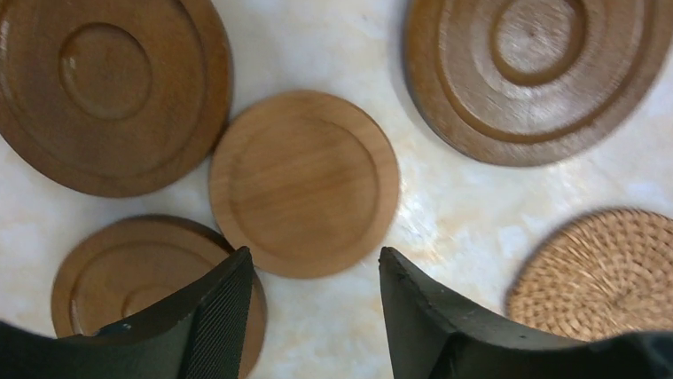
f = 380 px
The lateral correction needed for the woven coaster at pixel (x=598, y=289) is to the right.
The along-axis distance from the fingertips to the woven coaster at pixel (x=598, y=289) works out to 0.5 inches.
